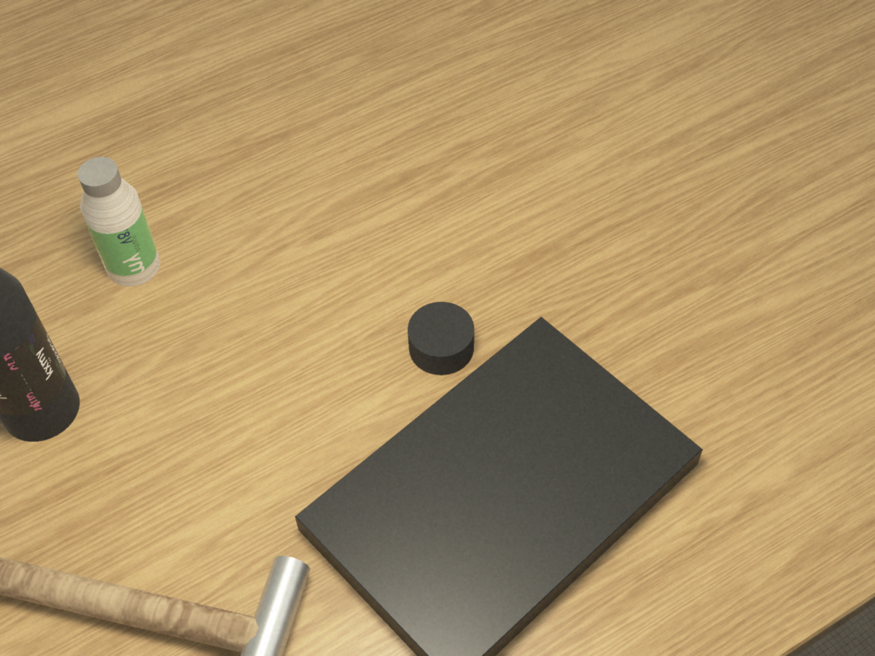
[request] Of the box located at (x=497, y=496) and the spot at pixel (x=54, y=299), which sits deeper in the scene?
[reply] The spot at pixel (x=54, y=299).
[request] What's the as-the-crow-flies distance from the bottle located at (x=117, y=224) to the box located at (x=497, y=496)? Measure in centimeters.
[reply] 36.2 cm.
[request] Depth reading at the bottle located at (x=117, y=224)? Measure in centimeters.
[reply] 91.1 cm.
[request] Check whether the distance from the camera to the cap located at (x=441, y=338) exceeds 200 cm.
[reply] No.
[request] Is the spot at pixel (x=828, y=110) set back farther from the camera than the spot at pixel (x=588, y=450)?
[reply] Yes.
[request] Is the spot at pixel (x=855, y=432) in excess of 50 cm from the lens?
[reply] Yes.
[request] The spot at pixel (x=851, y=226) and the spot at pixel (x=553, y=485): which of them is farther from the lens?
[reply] The spot at pixel (x=851, y=226).
